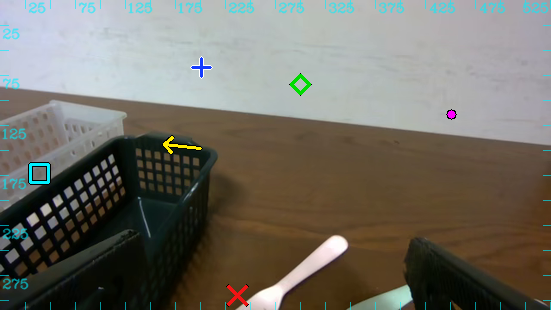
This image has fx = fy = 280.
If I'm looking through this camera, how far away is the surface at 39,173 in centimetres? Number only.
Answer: 28
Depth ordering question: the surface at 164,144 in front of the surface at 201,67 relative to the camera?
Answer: Yes.
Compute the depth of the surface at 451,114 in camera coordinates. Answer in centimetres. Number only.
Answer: 57
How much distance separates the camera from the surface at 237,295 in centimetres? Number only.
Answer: 26
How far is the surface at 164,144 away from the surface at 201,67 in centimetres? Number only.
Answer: 31
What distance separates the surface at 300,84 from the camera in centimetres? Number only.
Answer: 57
